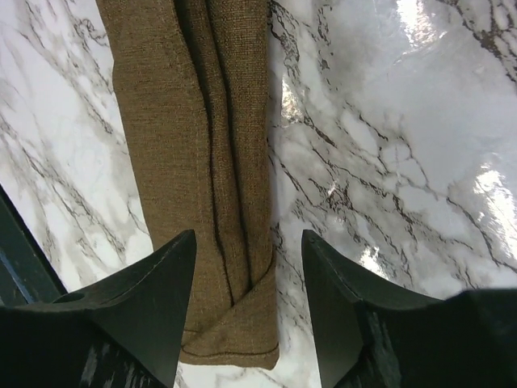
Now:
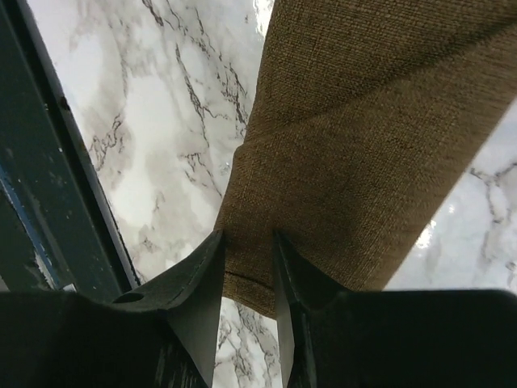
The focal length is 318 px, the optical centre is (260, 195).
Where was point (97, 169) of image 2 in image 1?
[50, 261]
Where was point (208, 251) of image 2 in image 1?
on the gripper
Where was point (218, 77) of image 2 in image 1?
[71, 194]
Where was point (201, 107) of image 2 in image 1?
[72, 212]
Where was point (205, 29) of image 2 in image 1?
[58, 173]
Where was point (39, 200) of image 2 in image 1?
[35, 289]
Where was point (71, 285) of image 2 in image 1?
hidden
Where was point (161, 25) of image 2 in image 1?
[44, 177]
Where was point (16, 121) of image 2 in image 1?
[13, 244]
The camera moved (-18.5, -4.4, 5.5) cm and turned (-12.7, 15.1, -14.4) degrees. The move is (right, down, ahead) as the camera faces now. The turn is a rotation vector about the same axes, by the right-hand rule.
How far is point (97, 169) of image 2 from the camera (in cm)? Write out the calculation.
In image 1: (50, 261)
Lens distortion: small
With the camera's turn undone = (50, 261) rotated by (12.7, -15.1, 14.4) degrees = (-102, 117)
Disparity in x = -102 − 97 = -199 px
Pixels from centre = -102 − 260 = -362 px
Depth = (focal length × move right − pixels from centre × move ahead) ÷ disparity = (318 × (-18.5) − (-362) × 5.5) ÷ (-199) = (-5883 − (-1991)) ÷ (-199) = -3892 ÷ (-199) = 19.6 cm
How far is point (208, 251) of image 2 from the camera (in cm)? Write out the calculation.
In image 1: it moves with the camera, so can't triangulate
Depth ≈ 11.5 cm
